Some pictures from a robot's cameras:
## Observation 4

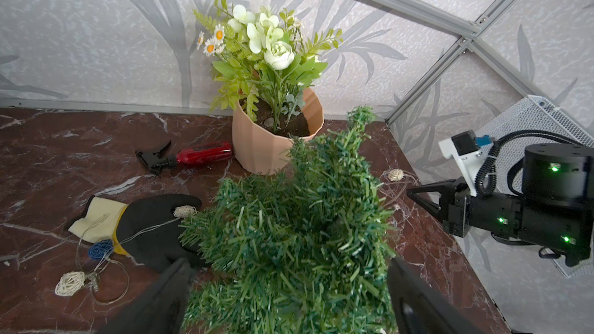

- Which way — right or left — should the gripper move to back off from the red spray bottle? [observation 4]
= right
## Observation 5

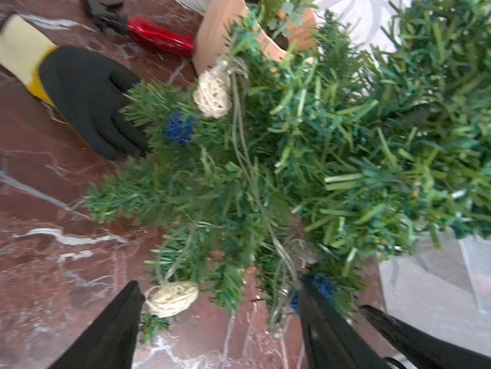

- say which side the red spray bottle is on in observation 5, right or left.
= left
